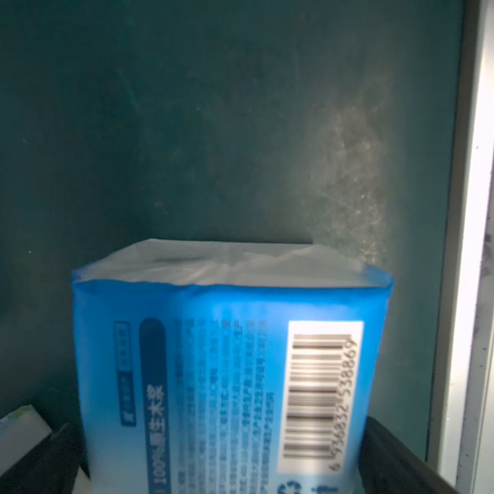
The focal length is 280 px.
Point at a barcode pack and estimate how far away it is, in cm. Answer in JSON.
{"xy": [226, 338], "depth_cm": 7.3}
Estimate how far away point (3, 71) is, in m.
0.136
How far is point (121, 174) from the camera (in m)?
0.142
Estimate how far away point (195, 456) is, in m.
0.081
